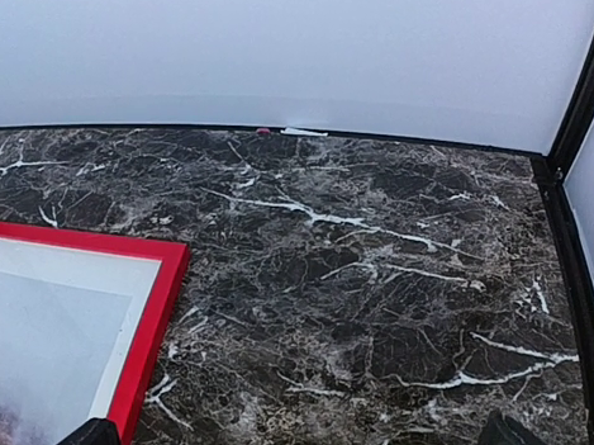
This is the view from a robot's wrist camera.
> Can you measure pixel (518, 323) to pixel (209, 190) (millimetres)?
Approximately 373 mm.
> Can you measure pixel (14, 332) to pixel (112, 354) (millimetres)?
Approximately 124 mm.
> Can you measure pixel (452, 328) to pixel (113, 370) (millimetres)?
Approximately 314 mm.
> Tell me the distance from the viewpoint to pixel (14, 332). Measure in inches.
Approximately 14.7 in.
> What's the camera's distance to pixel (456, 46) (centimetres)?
Approximately 47.8 cm.
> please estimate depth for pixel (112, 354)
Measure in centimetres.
Approximately 36.1 cm.
